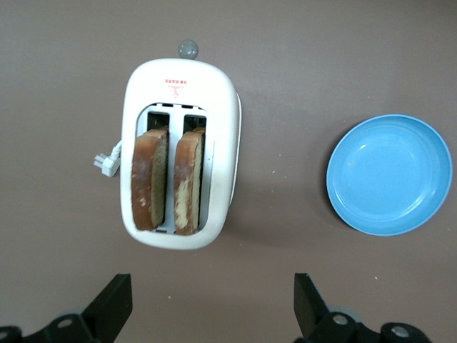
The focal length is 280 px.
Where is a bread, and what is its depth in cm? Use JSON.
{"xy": [151, 146], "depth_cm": 26.4}
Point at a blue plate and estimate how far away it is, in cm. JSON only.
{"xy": [389, 171], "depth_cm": 45.4}
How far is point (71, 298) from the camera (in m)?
0.526
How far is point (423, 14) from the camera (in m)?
0.422
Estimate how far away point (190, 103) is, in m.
0.302
